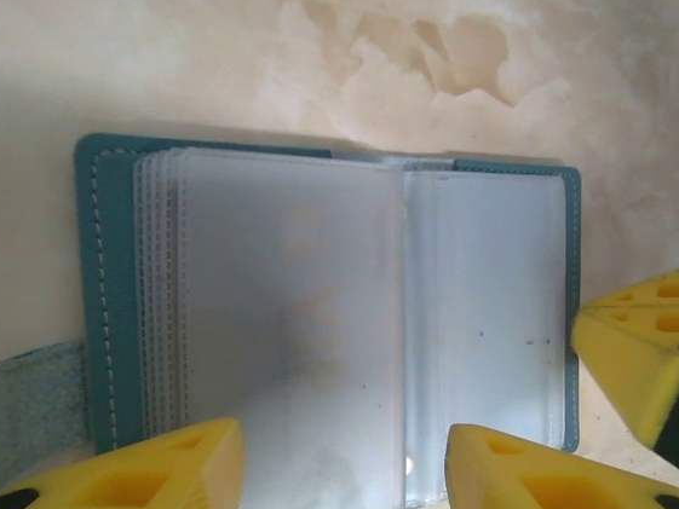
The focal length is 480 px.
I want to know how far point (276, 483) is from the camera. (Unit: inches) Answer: 4.4 in
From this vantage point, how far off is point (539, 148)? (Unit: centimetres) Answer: 16.9 cm
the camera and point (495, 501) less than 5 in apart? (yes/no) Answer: yes
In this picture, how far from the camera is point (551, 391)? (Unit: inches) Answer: 6.5 in
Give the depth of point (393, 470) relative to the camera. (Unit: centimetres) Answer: 12.8 cm
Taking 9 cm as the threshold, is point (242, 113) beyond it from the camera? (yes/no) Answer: yes
